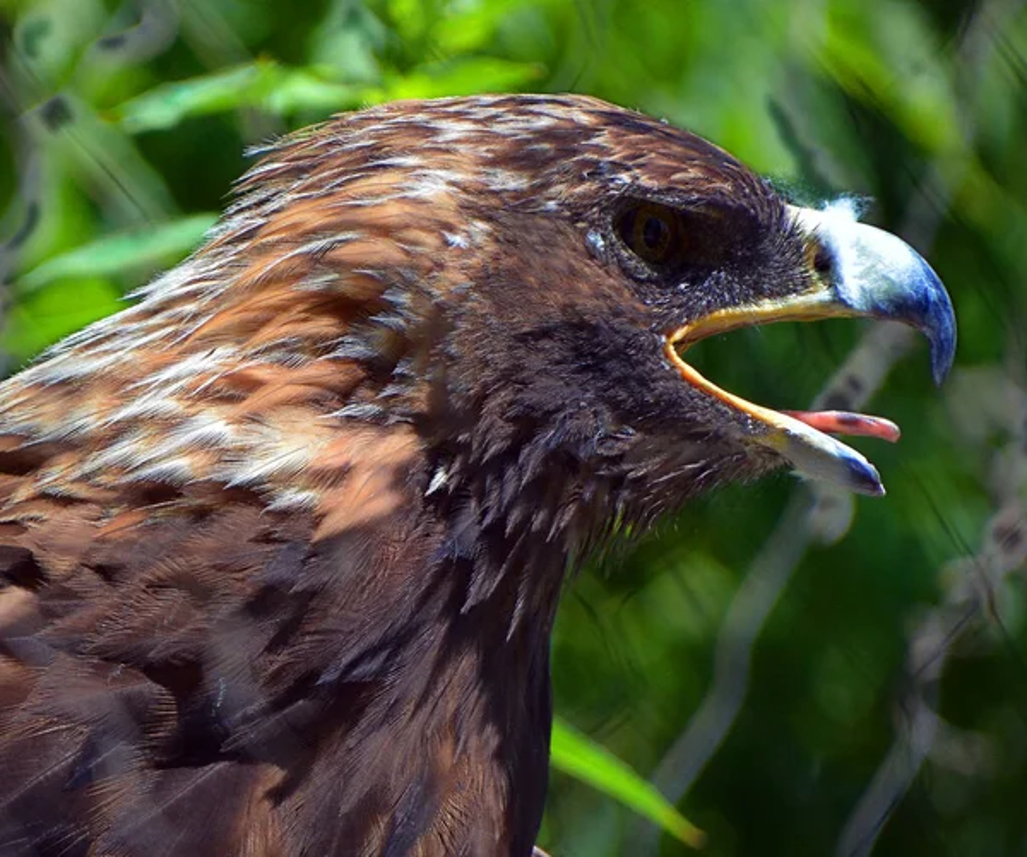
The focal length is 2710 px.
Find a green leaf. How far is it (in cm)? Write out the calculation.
Pixel: (238, 94)
Edge pixels: (115, 108), (372, 91)
Size in pixels = √((372 − 115)² + (108 − 91)²) = 258 px
True size ≈ 6.8 cm
Distance from the camera = focal length × true size / size in pixels = 2710 × 6.8 / 258 = 71.4 cm
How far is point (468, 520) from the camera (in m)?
0.612
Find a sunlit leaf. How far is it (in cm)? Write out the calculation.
Pixel: (122, 252)
Edge pixels: (16, 283), (213, 224)
Size in pixels = √((213 − 16)² + (283 − 224)²) = 206 px
True size ≈ 5.4 cm
Distance from the camera = focal length × true size / size in pixels = 2710 × 5.4 / 206 = 71.0 cm
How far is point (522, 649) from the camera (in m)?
0.632
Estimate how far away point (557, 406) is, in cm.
62.7
